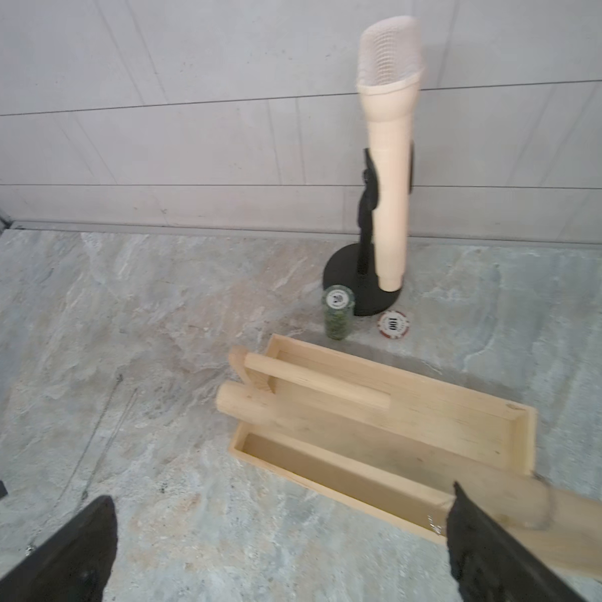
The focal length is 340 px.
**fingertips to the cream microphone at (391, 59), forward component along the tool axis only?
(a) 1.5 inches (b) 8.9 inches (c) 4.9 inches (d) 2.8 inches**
b

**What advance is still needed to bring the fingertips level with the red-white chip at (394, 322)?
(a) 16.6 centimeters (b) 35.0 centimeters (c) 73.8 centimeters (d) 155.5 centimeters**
b

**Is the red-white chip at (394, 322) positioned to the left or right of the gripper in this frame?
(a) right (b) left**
a

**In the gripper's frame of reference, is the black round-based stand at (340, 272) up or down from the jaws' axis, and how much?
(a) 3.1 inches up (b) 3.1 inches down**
b

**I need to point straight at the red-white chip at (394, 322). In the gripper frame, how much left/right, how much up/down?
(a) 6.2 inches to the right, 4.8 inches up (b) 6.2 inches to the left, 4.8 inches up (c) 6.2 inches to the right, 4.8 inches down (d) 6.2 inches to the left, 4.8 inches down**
c

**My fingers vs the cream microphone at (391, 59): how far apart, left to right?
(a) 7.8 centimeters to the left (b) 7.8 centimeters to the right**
b

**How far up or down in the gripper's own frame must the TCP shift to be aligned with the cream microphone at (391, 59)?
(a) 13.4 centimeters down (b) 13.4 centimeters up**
b

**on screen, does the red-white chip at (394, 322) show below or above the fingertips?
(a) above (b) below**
a

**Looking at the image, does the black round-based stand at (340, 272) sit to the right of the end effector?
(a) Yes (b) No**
a

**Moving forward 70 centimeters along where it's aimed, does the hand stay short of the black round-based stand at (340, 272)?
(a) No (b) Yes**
a

